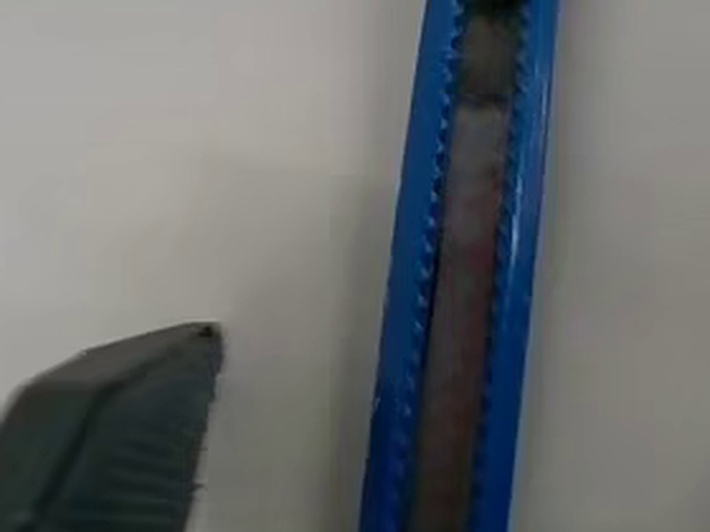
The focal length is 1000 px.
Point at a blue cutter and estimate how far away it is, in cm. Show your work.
Position in the image: (437, 485)
Edge pixels: (397, 222), (536, 237)
Apparent span = sqrt((536 - 397)^2 + (237 - 222)^2) = 140 px
Physical span ≈ 1.4 cm
Depth = focal length * physical span / apparent span = 1000 * 1.4 / 140 = 10.0 cm
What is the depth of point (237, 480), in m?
0.102
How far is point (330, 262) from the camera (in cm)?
10.8
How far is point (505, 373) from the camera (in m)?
0.098
